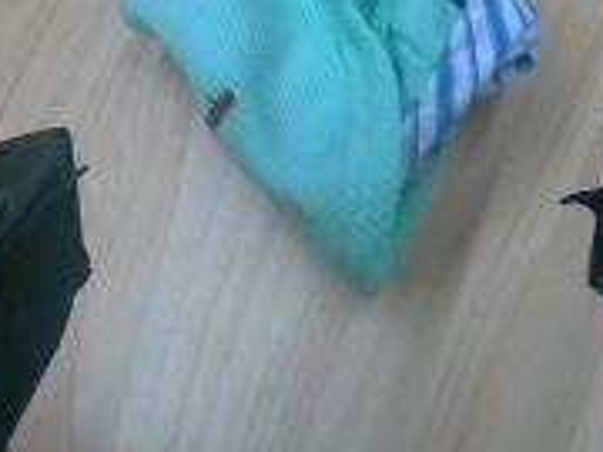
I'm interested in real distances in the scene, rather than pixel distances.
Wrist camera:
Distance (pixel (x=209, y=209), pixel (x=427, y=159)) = 0.08 m
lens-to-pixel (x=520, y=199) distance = 0.21 m
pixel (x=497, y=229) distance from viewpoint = 0.21 m
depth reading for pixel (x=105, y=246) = 0.24 m
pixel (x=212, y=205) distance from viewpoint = 0.24 m
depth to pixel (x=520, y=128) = 0.22 m
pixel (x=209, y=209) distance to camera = 0.24 m
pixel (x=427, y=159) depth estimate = 0.19 m
